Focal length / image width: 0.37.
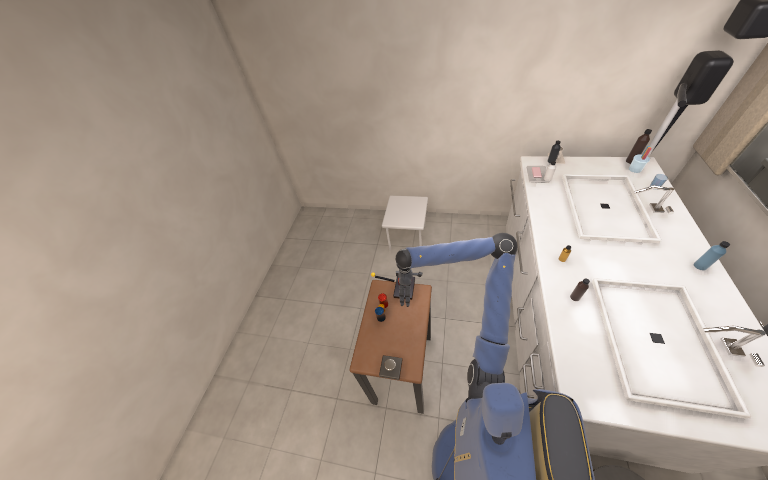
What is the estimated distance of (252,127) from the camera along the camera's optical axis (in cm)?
278.7

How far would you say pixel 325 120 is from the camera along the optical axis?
9.239 ft

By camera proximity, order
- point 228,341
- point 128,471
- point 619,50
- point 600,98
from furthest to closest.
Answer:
1. point 228,341
2. point 600,98
3. point 619,50
4. point 128,471

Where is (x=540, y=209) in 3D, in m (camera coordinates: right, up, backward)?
(1.089, 0.212, -2.104)

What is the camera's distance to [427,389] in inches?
88.63

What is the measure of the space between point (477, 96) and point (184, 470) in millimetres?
3483

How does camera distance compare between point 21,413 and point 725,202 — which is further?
point 725,202

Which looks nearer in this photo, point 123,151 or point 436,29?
point 123,151

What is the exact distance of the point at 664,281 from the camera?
1653 millimetres

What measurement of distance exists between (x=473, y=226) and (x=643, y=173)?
1433 mm

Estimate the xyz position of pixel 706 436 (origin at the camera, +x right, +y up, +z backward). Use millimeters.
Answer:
(1289, -785, -1208)

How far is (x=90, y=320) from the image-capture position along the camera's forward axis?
1614mm

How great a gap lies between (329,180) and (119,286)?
2092 mm

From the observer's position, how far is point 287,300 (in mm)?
2911

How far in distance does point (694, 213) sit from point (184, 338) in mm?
4006

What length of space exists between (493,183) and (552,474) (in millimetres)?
2523

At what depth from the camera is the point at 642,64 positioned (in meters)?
2.04

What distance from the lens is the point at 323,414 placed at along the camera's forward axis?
2.23 m

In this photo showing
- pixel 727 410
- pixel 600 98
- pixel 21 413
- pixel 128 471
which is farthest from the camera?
pixel 600 98

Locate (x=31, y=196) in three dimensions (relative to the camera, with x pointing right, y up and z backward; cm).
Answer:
(-158.1, 19.5, -135.6)

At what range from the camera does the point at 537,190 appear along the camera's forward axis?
2.23m

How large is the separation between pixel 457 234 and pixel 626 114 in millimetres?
1655

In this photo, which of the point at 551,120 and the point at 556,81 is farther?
the point at 551,120
